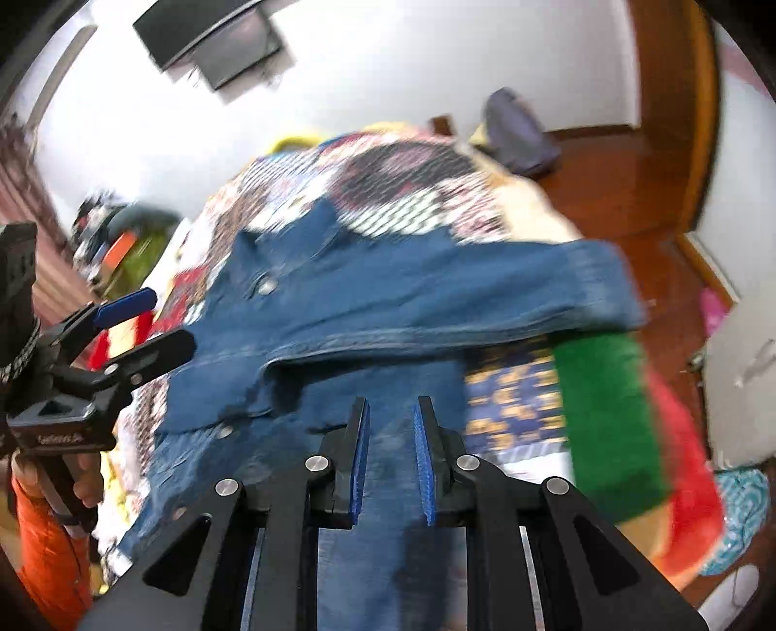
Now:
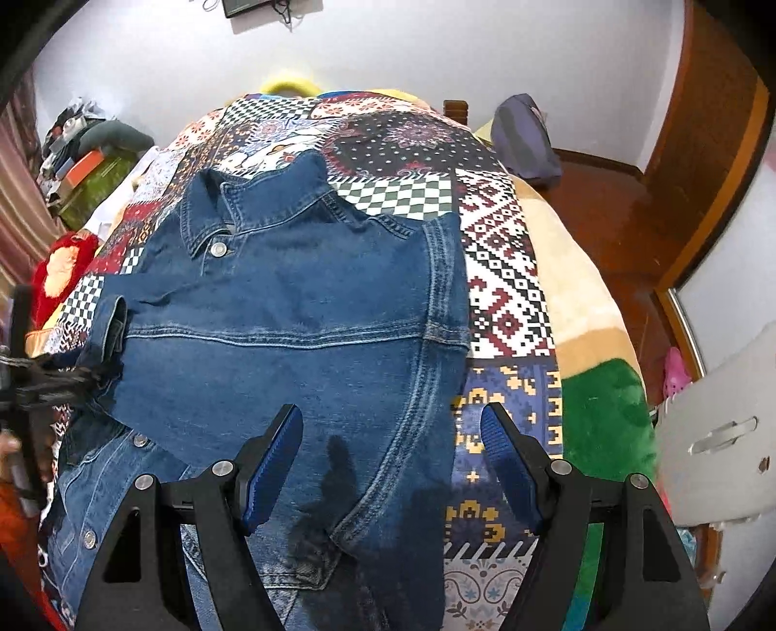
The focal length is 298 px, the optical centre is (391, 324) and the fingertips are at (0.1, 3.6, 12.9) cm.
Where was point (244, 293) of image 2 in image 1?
[294, 315]
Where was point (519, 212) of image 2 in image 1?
[490, 201]
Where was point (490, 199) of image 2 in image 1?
[463, 199]
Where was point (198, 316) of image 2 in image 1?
[261, 339]
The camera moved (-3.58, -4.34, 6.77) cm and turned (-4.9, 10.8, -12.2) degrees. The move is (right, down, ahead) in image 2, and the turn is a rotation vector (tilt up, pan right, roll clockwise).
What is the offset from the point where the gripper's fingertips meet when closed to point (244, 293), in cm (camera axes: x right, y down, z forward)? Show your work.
Match in image 1: (294, 315)
Lens distortion: small
Corrected for the turn = (294, 315) rotated by (4.9, -10.8, 12.2) degrees = (234, 259)
Shift in y = 259 − 293 = -34 px
Pixels from centre = 259 − 324 = -65 px
Depth = (focal length × move down − pixels from centre × move ahead) / shift = (298 × (-4.34) − (-65) × 6.77) / (-34) = (-1293.32 − (-440.05)) / (-34) = -853.27 / (-34) = 25.1 cm
Right of the camera ≈ -13.7 cm
Down from the camera ≈ -2.9 cm
From the fingertips = (right, down, depth) − fingertips = (-13.7, -2.9, 25.1) − (0.1, 3.6, 12.9) = (-13.8, -6.5, 12.2) cm
Between the fingers? no
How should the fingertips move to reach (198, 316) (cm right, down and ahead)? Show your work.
Match in image 1: (261, 339)
Lens distortion: large, but it has little effect on this depth
Corrected for the turn = (261, 339) rotated by (4.9, -10.8, 12.2) degrees = (190, 276)
Shift in y = 276 − 316 = -40 px
Pixels from centre = 276 − 324 = -48 px
Depth = (focal length × move down − pixels from centre × move ahead) / shift = (298 × (-4.34) − (-48) × 6.77) / (-40) = (-1293.32 − (-324.96)) / (-40) = -968.36 / (-40) = 24.2 cm
Right of the camera ≈ -18.6 cm
Down from the camera ≈ -0.8 cm
From the fingertips = (right, down, depth) − fingertips = (-18.6, -0.8, 24.2) − (0.1, 3.6, 12.9) = (-18.7, -4.4, 11.3) cm
Between the fingers? no
